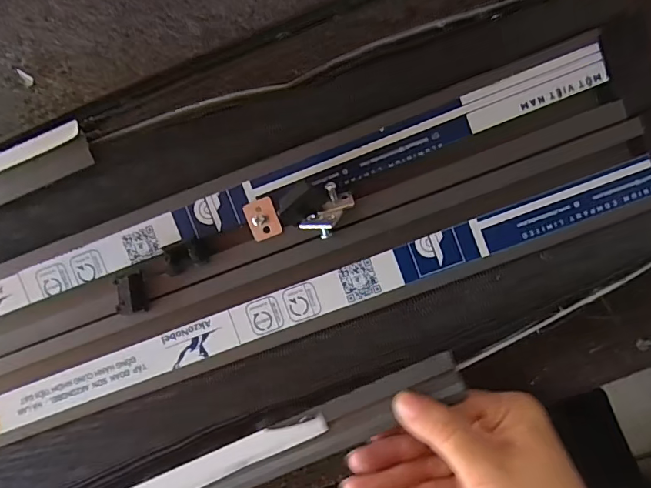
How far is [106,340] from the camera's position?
0.263m

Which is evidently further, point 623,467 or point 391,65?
point 623,467

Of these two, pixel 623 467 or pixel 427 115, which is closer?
pixel 427 115

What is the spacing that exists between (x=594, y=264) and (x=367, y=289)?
122 mm

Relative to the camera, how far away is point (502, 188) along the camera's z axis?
24.7cm

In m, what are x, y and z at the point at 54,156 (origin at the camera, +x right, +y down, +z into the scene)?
(-0.148, -0.048, 0.257)

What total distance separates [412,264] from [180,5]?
20.0 cm

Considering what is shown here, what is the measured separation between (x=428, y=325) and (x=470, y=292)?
0.094 ft

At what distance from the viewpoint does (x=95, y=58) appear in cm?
27.9

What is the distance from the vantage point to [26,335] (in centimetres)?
26.9

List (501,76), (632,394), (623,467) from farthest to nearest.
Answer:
(632,394), (623,467), (501,76)

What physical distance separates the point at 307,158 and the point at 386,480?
0.174 m

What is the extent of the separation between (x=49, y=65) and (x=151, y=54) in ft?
0.203

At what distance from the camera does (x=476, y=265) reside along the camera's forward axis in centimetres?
25.0

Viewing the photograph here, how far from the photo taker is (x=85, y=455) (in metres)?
0.270

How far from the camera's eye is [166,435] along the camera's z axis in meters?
0.267

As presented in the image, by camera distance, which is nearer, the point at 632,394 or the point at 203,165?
the point at 203,165

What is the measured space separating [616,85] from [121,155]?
0.866 ft

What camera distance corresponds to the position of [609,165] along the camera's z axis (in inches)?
9.70

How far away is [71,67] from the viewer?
0.279 m

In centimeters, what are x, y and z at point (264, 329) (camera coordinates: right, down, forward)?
(-3.3, 4.7, 25.8)

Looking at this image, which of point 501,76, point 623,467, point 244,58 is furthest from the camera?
point 623,467

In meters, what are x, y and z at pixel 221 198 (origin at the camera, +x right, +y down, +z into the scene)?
(-0.057, -0.024, 0.256)
